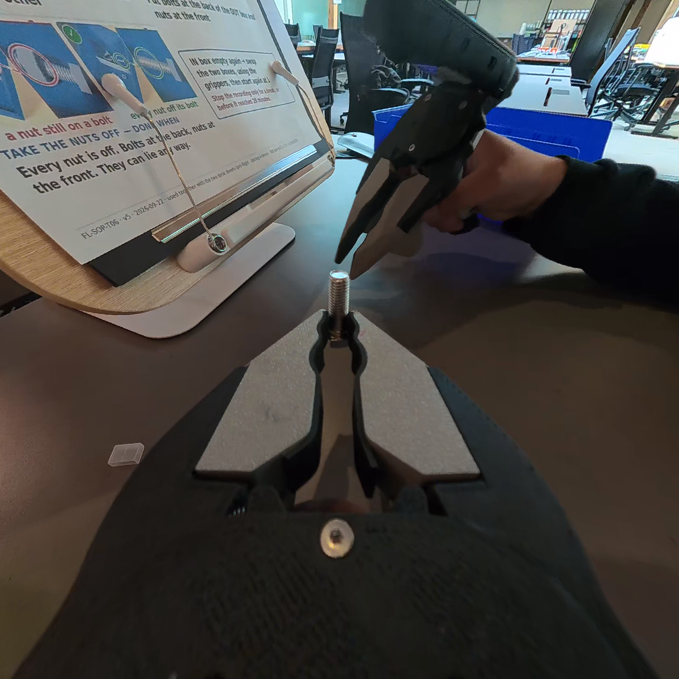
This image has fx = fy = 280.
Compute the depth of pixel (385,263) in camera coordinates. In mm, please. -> Roughly 332 millimetres.
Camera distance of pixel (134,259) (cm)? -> 14.7 centimetres.
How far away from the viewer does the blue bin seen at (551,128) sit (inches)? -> Roughly 18.0 inches.
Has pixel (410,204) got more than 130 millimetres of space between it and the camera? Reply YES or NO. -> YES.
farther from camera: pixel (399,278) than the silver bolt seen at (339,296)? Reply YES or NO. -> YES.
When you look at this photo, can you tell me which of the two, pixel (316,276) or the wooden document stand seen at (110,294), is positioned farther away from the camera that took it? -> That would be pixel (316,276).
